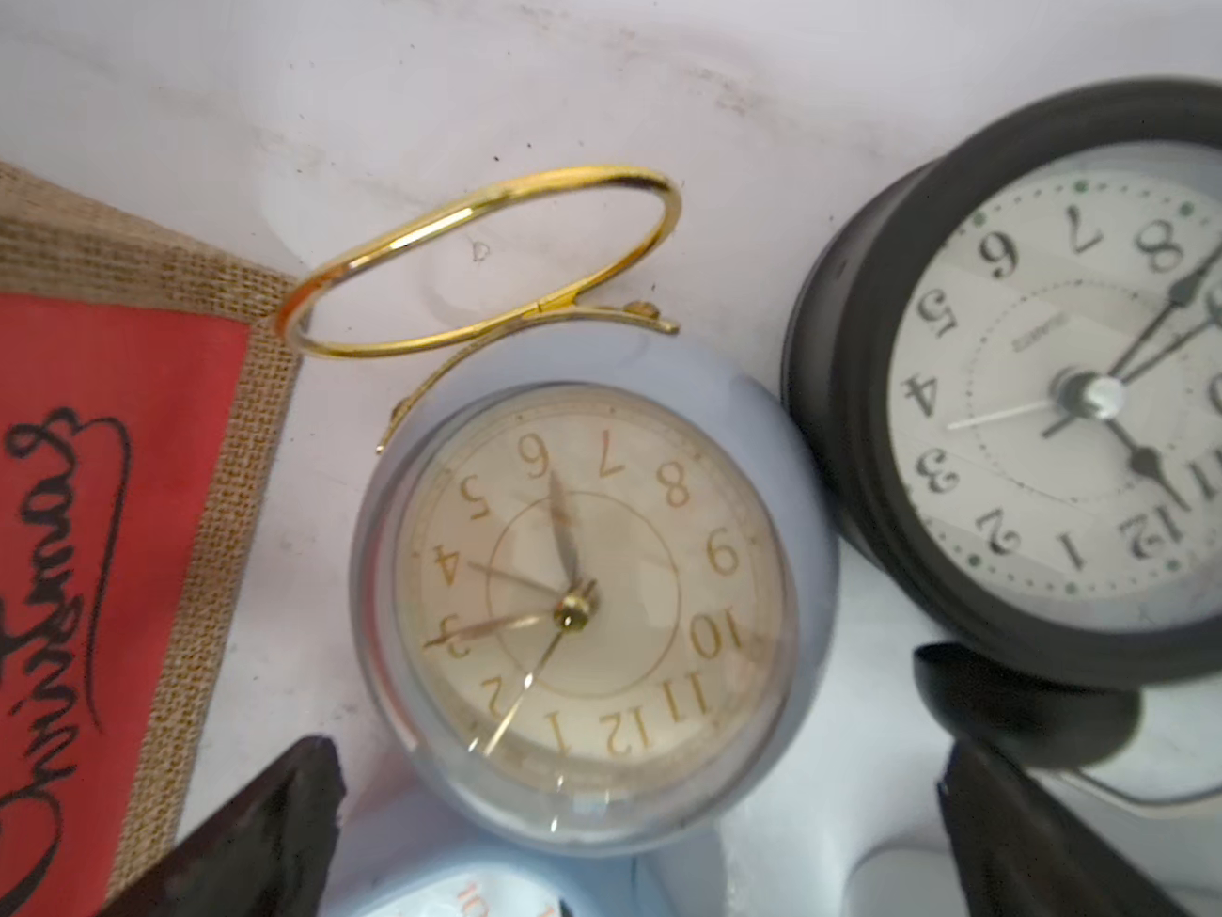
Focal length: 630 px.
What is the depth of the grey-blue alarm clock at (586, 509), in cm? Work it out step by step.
Actual span ≈ 7.8 cm
Opposite edges: (352, 610), (790, 422)
Span in pixels = √((790 - 352)² + (610 - 422)²) = 477 px
Depth = focal length · actual span / span in pixels = 630 · 7.8 / 477 = 10.3 cm
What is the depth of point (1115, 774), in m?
0.134
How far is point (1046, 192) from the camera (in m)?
0.089
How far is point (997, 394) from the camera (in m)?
0.095
